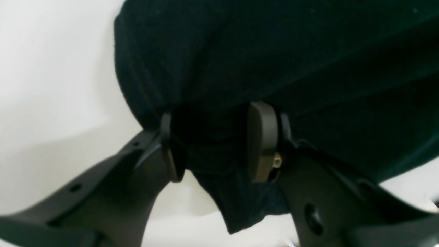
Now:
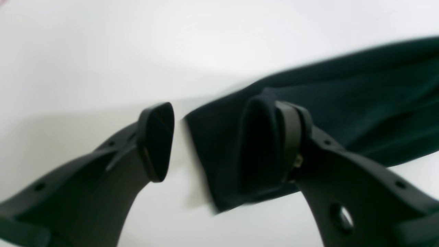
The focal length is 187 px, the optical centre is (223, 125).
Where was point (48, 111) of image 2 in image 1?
out of view
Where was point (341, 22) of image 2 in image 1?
out of view
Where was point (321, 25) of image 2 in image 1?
out of view
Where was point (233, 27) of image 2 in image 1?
out of view
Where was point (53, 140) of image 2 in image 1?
out of view
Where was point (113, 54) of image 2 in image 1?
out of view
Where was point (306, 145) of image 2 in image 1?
on the gripper
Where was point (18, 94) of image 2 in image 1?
out of view
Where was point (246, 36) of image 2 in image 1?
out of view
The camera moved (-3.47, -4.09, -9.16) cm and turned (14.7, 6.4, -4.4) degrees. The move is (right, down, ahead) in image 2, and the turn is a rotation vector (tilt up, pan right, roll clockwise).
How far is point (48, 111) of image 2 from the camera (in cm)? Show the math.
Same point in image 1: out of view, so can't triangulate
Depth: about 19.8 cm
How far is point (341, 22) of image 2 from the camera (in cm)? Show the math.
Same point in image 1: out of view, so can't triangulate
Depth: about 18.8 cm
